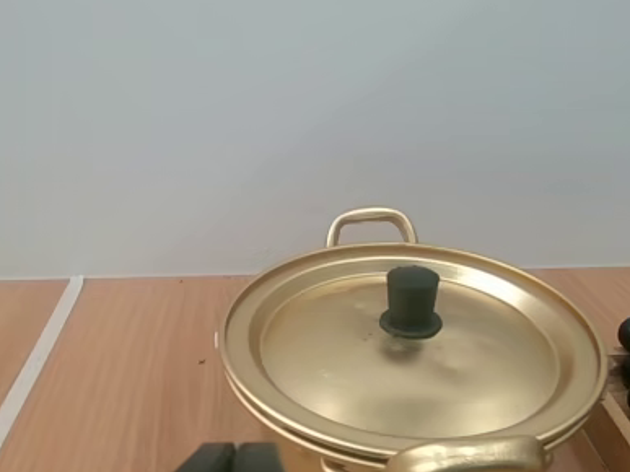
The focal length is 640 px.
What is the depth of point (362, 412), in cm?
24.7
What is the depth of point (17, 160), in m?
0.444
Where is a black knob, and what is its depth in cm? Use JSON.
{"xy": [411, 301], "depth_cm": 27.4}
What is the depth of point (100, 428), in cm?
34.1
